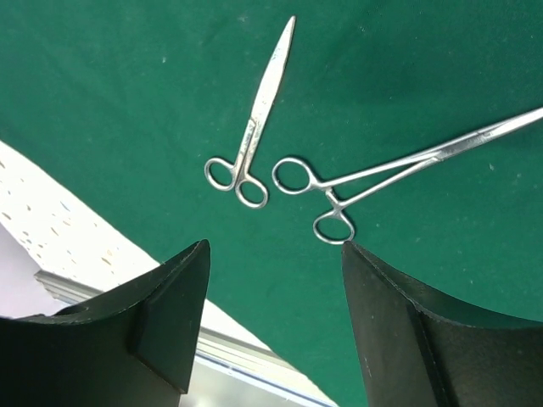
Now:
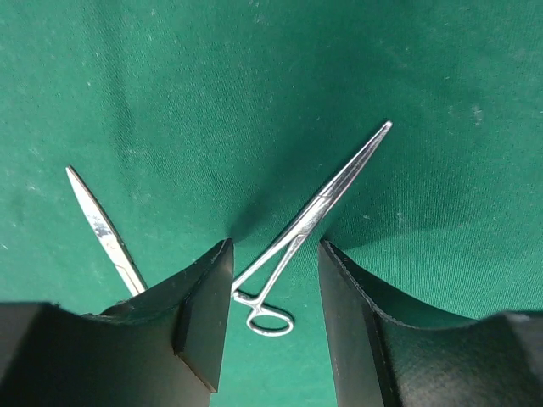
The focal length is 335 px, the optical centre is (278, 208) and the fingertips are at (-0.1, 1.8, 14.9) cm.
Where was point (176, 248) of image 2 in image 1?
[314, 128]
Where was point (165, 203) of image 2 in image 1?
[346, 83]
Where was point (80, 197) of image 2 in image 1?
[279, 48]
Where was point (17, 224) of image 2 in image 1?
[202, 43]
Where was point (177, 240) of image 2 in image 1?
[324, 121]
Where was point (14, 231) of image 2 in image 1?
[193, 49]
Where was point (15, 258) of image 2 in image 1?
[162, 75]
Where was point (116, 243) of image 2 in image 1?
[271, 100]
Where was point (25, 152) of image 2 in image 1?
out of view
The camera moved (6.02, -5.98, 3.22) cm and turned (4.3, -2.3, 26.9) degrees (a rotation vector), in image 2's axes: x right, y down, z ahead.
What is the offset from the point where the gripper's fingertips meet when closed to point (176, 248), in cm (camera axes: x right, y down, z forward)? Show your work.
In image 1: (314, 128)
Lens distortion: small
Corrected for the turn = (314, 128) rotated by (-4.3, 2.3, -26.9) degrees = (293, 143)
Disparity in x = 293 - 176 = 117 px
Pixels from centre = 293 - 278 = 15 px
Depth = (focal length · move right - pixels from centre · move ahead) / disparity = (335 · 6.02 - 15 · 3.22) / 117 = (2016.7 - 48.3) / 117 = 1968.4 / 117 = 16.8 cm
Right of the camera = (x - centre x) · depth / focal length = (176 - 278) · 16.8 / 335 = -5.1 cm
Down from the camera = (y - centre y) · depth / focal length = (248 - 208) · 16.8 / 335 = 2.0 cm
From the fingertips = (right, down, depth) - fingertips = (-5.1, 2.0, 16.8) - (-0.1, 1.8, 14.9) = (-5.0, 0.2, 1.9) cm
Would closing now pinch that exact spot? no
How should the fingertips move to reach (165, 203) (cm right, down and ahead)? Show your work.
In image 1: (346, 83)
Lens distortion: small
Corrected for the turn = (346, 83) rotated by (-4.3, 2.3, -26.9) degrees = (301, 90)
Disparity in x = 301 - 165 = 136 px
Pixels from centre = 301 - 278 = 23 px
Depth = (focal length · move right - pixels from centre · move ahead) / disparity = (335 · 6.02 - 23 · 3.22) / 136 = (2016.7 - 74.06) / 136 = 1942.64 / 136 = 14.3 cm
Right of the camera = (x - centre x) · depth / focal length = (165 - 278) · 14.3 / 335 = -4.8 cm
Down from the camera = (y - centre y) · depth / focal length = (203 - 208) · 14.3 / 335 = -0.2 cm
From the fingertips = (right, down, depth) - fingertips = (-4.8, -0.2, 14.3) - (-0.1, 1.8, 14.9) = (-4.7, -2.0, -0.6) cm
Would closing now pinch that exact spot? maybe
